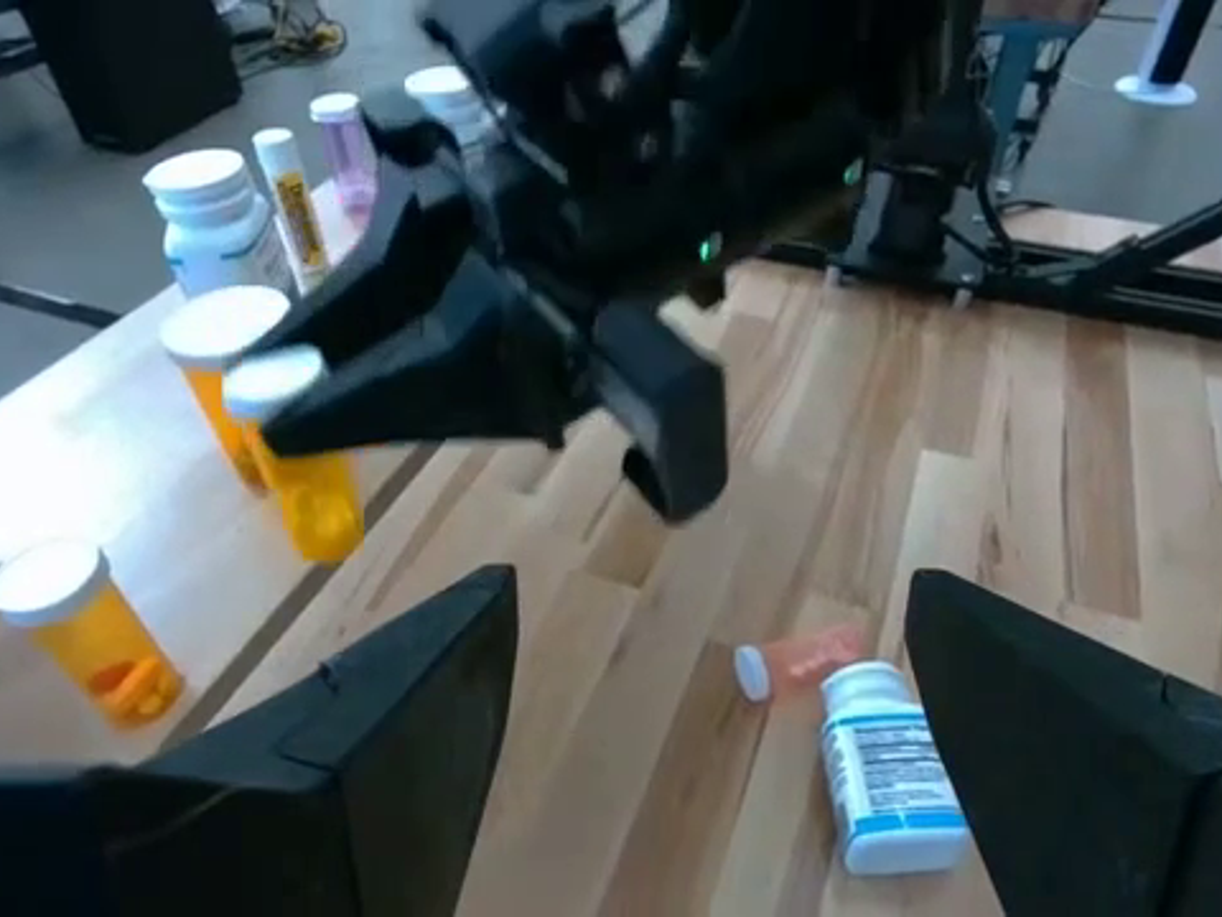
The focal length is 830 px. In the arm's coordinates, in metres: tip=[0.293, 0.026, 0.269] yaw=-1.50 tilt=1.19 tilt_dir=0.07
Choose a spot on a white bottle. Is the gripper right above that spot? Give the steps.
White bottle: pixel (899, 818)
Spot straight below the gripper: below the image
Gap right in the image ≈ 0.084 m
Gap up in the image ≈ 0.084 m
Image right, in the arm's axes = (cos(yaw), sin(yaw)) = (cos(-1.50), sin(-1.50)) = (0.071, -0.997)
Image up, in the arm's axes = (-sin(yaw), cos(yaw)) = (0.997, 0.071)
Move = gap right * image right + gap up * image up = 0.084 * (0.071, -0.997) + 0.084 * (0.997, 0.071) = (0.090, -0.078) m
New position = tip + move = (0.293, 0.026) + (0.090, -0.078) = (0.383, -0.052) m
Length of the move = sqrt(0.090^2 + (-0.078)^2) = 0.119 m
Lined up (within 0.02 m)? 0.119 >= 0.02, so no
